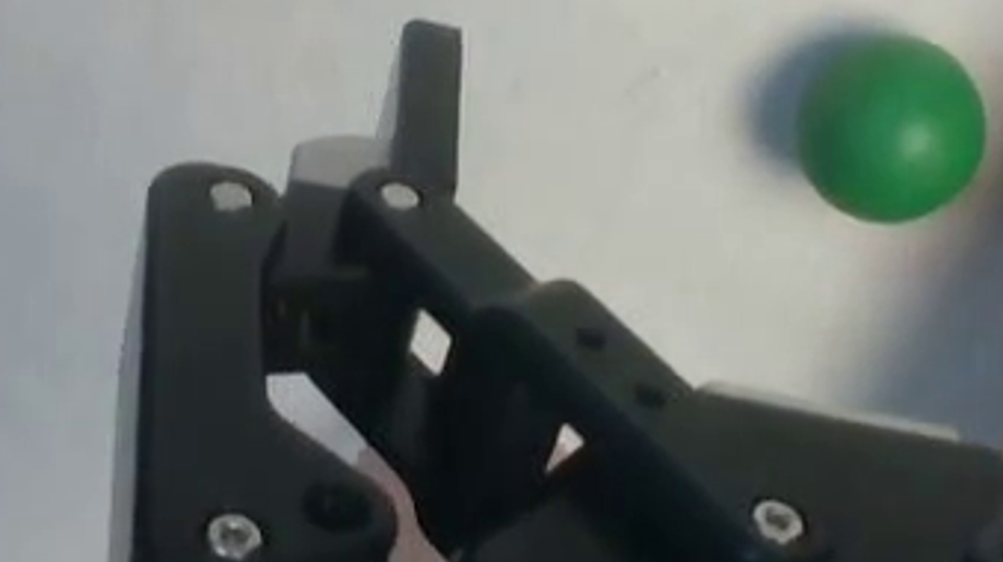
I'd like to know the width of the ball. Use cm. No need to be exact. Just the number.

4

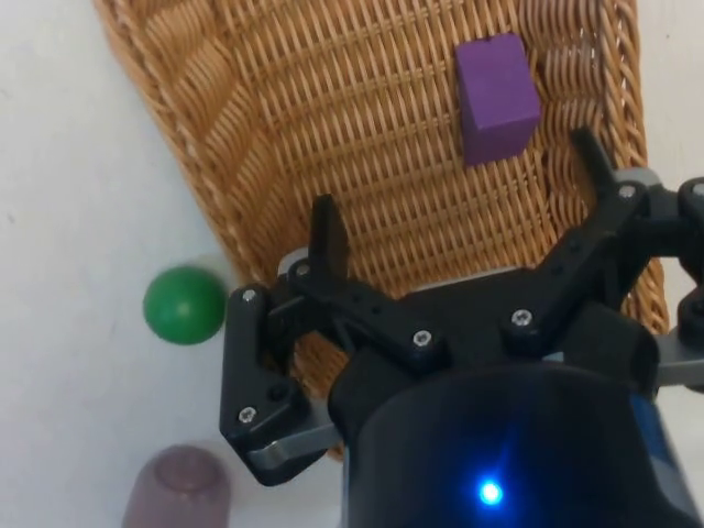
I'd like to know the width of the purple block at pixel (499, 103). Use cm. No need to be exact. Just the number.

3

